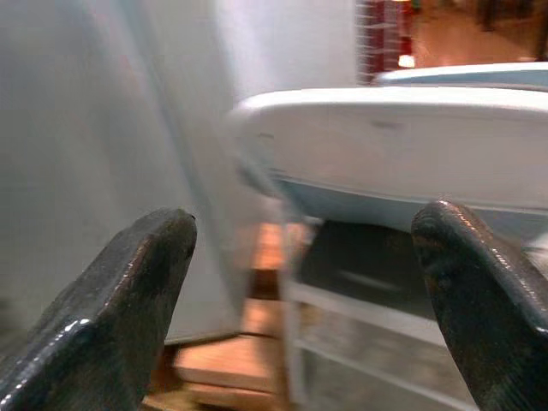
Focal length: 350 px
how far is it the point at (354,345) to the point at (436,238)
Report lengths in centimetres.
79.9 cm

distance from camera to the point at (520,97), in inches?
10.1 in

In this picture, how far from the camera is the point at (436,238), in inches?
3.4 in

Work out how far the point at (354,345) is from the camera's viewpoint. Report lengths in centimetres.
80.2 cm

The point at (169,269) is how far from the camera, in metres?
0.083 m

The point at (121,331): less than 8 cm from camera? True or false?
true

